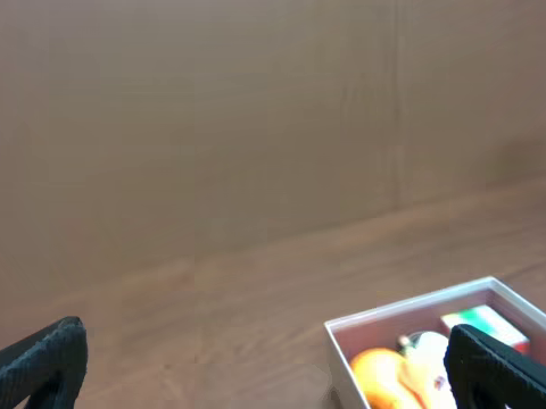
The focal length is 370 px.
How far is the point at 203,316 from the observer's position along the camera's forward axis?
0.550 metres

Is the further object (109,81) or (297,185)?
(297,185)

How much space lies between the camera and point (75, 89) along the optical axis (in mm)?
557

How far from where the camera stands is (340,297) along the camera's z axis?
0.542 m

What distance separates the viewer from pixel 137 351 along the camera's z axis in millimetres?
504

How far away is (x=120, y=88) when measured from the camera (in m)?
0.570

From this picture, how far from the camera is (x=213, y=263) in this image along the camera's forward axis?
683 mm

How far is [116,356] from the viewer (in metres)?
0.500

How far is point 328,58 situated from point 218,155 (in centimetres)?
24.6

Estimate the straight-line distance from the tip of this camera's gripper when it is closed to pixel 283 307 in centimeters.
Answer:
46.1

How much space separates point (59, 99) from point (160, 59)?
0.166 meters

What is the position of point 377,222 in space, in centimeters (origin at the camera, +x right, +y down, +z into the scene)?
(20.4, 3.5, 72.5)

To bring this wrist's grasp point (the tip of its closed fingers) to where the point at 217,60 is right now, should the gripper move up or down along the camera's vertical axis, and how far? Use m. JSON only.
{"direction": "up", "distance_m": 0.262}

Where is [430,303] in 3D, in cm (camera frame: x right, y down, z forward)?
(16.7, 10.5, 39.0)

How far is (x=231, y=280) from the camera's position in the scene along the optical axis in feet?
2.049

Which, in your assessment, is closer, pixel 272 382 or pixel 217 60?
pixel 272 382

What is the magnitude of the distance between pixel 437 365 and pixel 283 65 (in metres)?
0.484

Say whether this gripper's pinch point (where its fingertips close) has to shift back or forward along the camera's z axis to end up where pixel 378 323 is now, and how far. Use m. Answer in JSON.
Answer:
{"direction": "forward", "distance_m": 0.286}

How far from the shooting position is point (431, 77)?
0.674 meters

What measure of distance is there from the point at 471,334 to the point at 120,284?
67.1 cm

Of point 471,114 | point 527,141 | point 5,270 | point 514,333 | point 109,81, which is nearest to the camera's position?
point 514,333

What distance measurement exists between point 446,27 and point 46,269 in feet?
2.720

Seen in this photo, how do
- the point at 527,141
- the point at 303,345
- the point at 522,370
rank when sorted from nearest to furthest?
the point at 522,370 < the point at 303,345 < the point at 527,141

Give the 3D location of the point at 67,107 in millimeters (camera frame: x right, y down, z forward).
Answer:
(-317, -150, 565)

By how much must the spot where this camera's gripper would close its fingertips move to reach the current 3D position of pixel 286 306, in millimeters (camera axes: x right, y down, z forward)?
(21, 116, 447)

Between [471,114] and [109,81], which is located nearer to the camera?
[109,81]

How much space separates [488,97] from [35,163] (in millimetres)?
820
